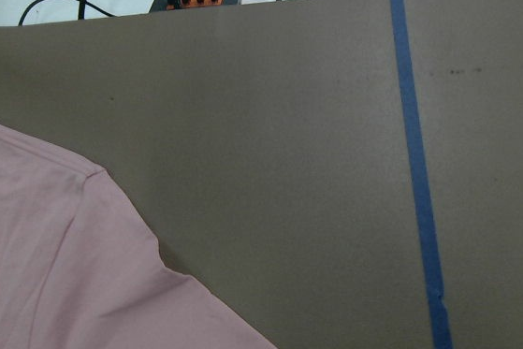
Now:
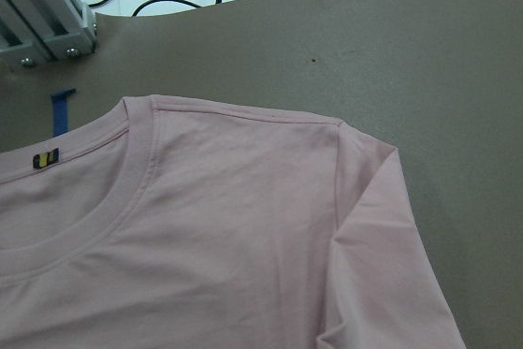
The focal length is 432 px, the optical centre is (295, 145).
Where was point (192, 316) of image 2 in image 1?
out of view
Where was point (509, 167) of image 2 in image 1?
[233, 255]
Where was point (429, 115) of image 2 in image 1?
[187, 181]
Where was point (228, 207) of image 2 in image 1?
out of view
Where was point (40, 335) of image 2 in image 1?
out of view
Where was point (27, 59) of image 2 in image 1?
out of view
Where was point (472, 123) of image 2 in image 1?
[222, 198]
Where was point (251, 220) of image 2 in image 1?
out of view
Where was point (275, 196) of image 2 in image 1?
[13, 233]
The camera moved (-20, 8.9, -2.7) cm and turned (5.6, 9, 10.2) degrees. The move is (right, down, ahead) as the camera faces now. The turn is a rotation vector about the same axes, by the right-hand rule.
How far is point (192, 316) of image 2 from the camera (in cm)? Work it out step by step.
Same point in image 1: out of view, so can't triangulate
Depth ~ 24.1 cm
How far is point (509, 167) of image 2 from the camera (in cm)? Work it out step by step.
Same point in image 1: (233, 255)
Lens distortion: small
With the camera's turn undone = (233, 255) rotated by (-5.6, -9, -10.2) degrees = (185, 322)
Disparity in x = 185 - 509 = -324 px
Pixels from centre = 185 - 295 = -110 px
Depth = (focal length * move right - pixels from centre * move ahead) / disparity = (432 * (-20) - (-110) * (-2.7)) / (-324) = (-8640 - 297) / (-324) = -8937 / (-324) = 27.6 cm
